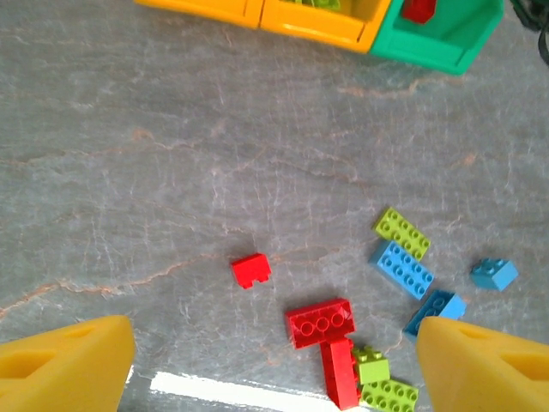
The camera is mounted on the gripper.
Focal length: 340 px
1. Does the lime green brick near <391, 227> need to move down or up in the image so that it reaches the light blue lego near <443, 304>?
down
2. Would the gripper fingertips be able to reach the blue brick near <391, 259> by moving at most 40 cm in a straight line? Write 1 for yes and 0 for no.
1
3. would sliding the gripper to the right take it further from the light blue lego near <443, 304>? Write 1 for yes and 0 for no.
0
